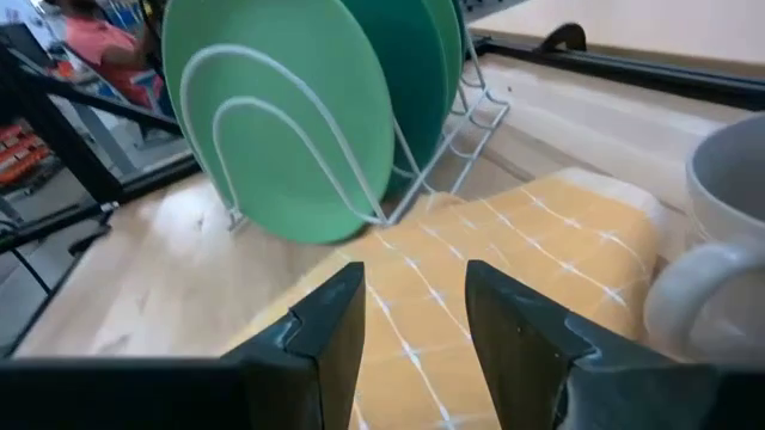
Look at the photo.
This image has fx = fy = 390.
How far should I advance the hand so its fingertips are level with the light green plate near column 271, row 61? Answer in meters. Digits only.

0.228

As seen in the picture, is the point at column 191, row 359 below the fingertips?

yes

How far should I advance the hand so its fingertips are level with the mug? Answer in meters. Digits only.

0.026

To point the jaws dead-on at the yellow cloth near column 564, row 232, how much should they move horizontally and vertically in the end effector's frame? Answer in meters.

right: 0.113; down: 0.047

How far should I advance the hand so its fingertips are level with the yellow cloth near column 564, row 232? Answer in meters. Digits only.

0.140

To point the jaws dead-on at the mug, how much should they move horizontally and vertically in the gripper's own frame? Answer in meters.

right: 0.111; down: 0.025

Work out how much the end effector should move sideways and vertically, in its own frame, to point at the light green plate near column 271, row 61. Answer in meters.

left: 0.095; up: 0.060

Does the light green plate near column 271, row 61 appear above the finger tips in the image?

yes

